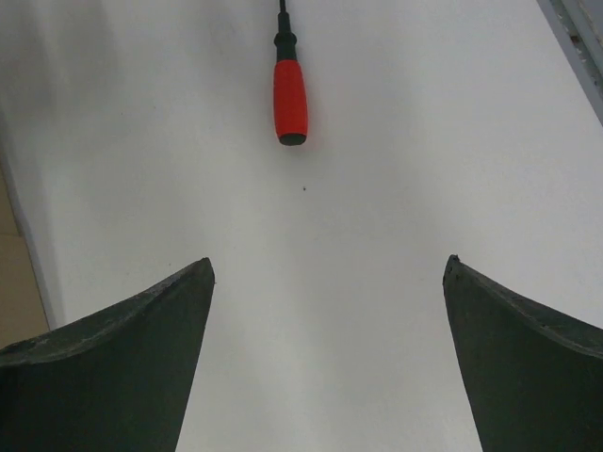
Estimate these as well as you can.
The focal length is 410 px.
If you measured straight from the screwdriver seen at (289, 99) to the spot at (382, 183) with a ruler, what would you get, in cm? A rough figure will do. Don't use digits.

eight centimetres

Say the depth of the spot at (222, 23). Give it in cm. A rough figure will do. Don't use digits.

thirty-two centimetres

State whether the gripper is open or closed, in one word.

Open

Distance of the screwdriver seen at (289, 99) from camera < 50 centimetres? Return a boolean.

true

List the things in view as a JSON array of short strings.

["red-and-black screwdriver", "two black gripper fingers", "pale tabletop", "brown cardboard-like object at the left edge", "grey edge at the top right"]

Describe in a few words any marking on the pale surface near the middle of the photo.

A tiny dark speck

